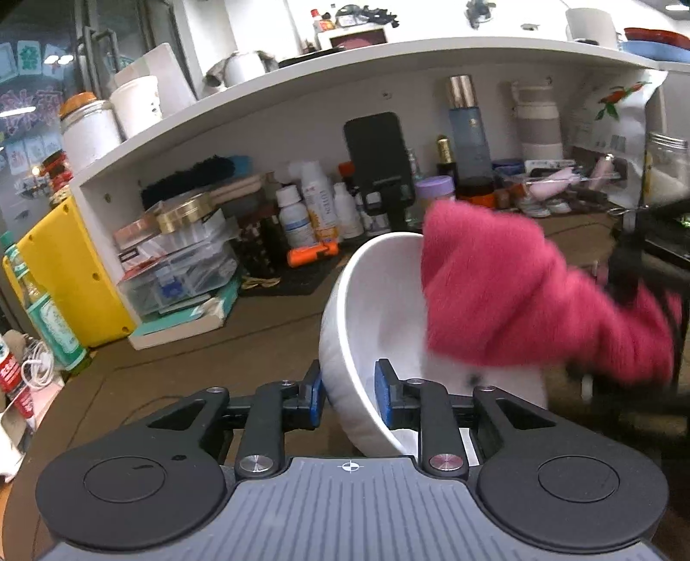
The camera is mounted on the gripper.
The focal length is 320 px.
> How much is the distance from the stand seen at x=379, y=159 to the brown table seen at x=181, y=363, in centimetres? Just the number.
31.0
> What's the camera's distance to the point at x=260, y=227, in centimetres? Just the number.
40.2
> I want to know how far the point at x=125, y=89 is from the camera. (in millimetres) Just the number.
275
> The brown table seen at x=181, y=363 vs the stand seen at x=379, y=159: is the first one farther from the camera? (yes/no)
no
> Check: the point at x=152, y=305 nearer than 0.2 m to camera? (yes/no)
no
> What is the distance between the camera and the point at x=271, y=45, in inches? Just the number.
90.0
